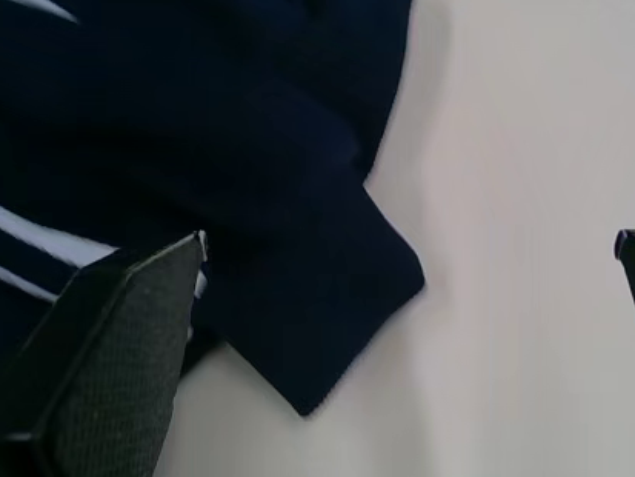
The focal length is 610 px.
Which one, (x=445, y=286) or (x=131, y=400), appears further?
(x=445, y=286)

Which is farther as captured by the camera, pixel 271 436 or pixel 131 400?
pixel 271 436

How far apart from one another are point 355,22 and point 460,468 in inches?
6.05

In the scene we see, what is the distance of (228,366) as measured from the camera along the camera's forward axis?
0.602ft

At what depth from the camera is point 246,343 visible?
0.174 m

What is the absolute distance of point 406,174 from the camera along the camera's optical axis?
21.7 centimetres

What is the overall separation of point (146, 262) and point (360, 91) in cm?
14.2

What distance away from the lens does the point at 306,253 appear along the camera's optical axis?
0.181 metres

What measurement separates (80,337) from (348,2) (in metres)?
0.185

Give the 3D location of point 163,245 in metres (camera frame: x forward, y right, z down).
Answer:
(0.093, -0.023, 0.001)

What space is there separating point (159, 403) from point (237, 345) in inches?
3.46

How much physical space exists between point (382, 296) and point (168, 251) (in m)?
0.102

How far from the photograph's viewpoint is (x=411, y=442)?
18.3 centimetres

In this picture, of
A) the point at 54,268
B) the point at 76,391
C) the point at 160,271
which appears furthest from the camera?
the point at 54,268

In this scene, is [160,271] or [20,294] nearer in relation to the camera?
[160,271]

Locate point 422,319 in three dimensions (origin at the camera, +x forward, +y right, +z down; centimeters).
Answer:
(19.6, 3.4, 2.6)

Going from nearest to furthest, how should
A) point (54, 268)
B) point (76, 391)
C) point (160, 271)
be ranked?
point (76, 391) → point (160, 271) → point (54, 268)

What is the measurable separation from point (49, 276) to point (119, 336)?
0.359 ft

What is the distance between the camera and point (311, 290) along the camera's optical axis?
180 mm

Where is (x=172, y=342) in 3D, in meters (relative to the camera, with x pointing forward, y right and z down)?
(0.092, -0.021, 0.015)

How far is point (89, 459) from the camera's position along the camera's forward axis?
65mm

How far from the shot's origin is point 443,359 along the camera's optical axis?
0.191 m

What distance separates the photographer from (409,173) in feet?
0.713
